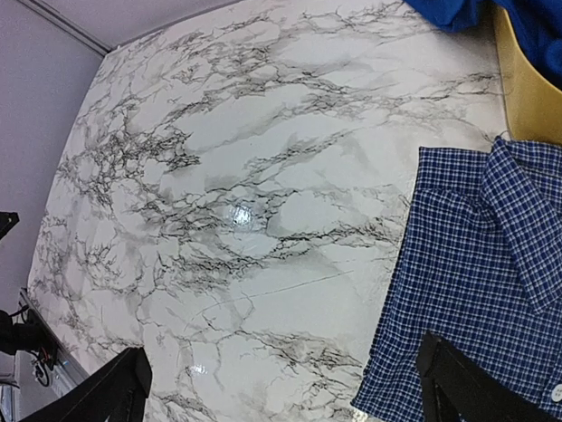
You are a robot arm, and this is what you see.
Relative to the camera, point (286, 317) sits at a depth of 29 cm.
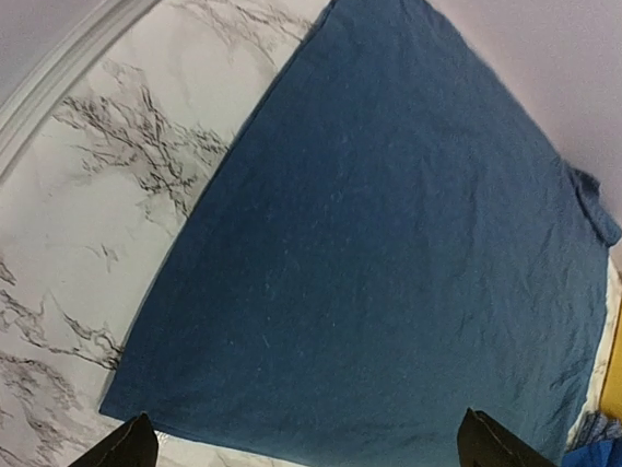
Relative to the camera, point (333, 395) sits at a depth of 27 cm.
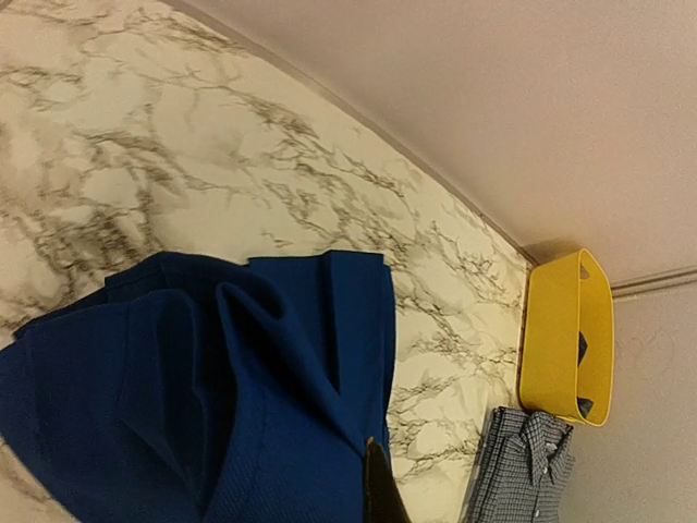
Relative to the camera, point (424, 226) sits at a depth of 51 cm.
